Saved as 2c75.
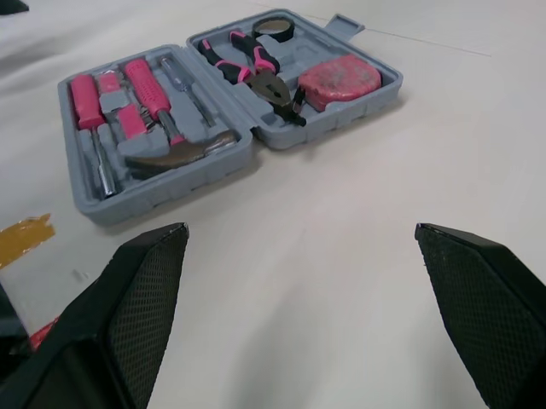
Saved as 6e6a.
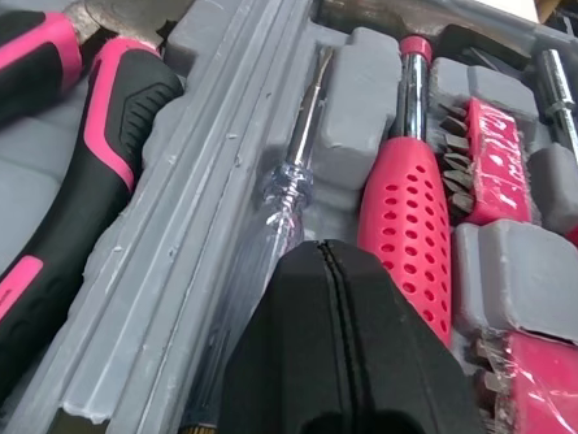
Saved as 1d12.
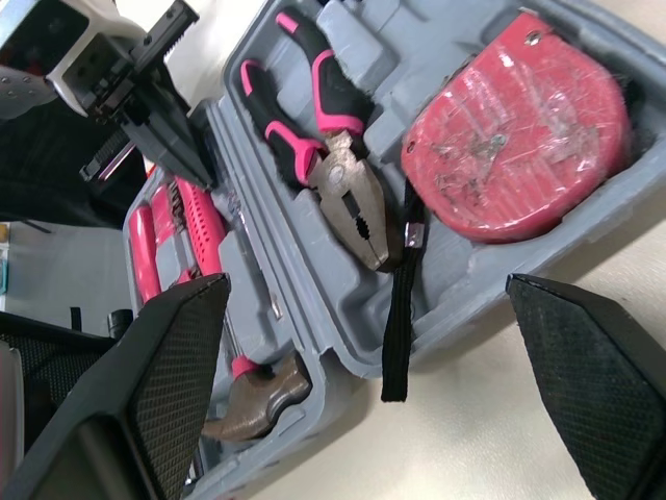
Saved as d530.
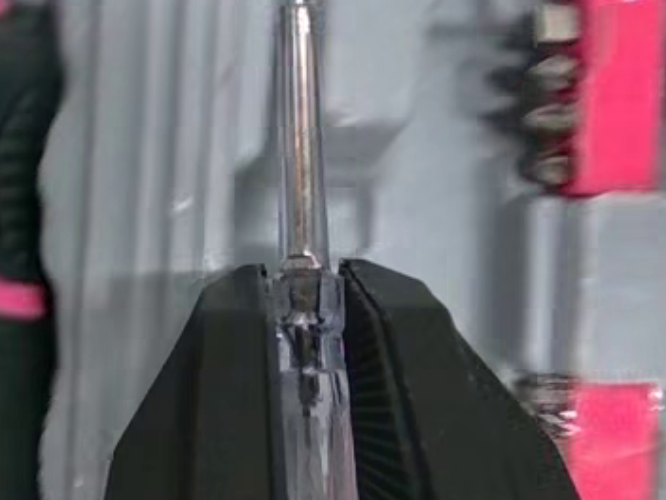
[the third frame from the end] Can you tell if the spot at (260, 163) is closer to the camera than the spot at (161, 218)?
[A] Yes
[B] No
B
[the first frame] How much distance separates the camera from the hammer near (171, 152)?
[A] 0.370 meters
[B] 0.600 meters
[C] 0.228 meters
C
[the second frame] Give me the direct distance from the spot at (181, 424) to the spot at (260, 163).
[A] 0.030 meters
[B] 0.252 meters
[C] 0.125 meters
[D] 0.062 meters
D
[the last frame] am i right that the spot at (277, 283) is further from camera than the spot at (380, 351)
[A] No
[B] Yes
B
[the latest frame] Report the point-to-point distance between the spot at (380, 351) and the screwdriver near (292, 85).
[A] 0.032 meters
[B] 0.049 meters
B
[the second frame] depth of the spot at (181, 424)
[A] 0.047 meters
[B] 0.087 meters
B
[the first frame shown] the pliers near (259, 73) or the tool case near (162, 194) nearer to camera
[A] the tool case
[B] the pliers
A
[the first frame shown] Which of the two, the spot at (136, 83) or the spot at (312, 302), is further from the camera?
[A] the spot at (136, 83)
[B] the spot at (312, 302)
A
